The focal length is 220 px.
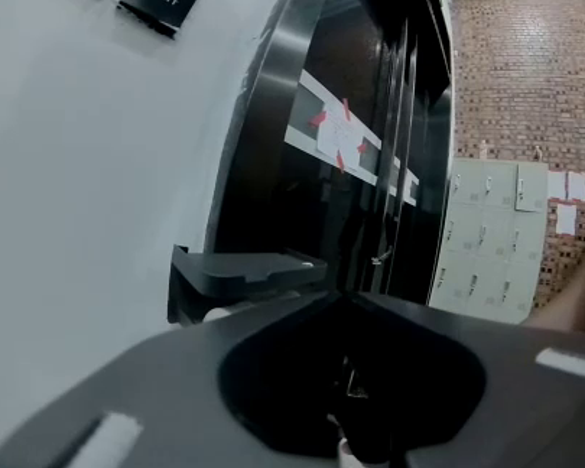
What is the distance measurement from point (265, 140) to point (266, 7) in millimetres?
234

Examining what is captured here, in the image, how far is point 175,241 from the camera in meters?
0.27

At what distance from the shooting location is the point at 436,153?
161.8 cm

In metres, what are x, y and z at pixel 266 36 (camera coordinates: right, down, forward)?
(-0.054, -0.280, 0.242)

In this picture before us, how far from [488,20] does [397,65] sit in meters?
2.88

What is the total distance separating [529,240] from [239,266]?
244.6cm

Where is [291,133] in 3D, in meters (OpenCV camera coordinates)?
(-0.012, -0.293, 0.600)

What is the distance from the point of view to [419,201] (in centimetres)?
171.9

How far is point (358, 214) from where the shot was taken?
0.98 m

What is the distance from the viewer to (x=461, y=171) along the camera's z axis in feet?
5.70

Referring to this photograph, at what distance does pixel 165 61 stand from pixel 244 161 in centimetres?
16.3

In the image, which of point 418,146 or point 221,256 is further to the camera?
point 418,146

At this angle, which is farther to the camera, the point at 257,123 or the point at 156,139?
the point at 257,123

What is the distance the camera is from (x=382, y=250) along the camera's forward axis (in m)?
1.04

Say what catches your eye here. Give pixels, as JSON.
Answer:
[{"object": "holder", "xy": [241, 272]}]

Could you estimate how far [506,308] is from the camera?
144.4 centimetres

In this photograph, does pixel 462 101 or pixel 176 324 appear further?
pixel 462 101

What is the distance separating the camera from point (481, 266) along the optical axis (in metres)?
1.61
